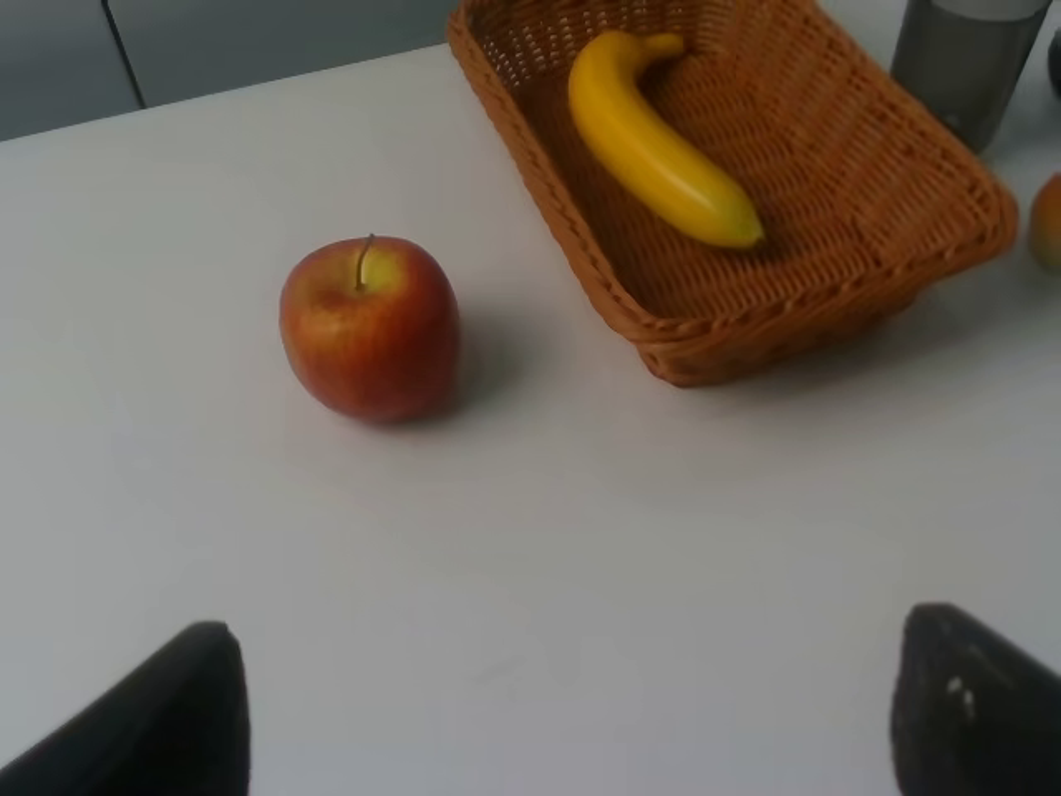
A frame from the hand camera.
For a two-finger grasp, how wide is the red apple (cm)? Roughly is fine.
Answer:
8 centimetres
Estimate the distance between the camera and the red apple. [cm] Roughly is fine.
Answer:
42 centimetres
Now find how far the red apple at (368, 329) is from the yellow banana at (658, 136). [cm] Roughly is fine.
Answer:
20 centimetres
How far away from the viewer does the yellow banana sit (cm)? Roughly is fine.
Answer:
53 centimetres
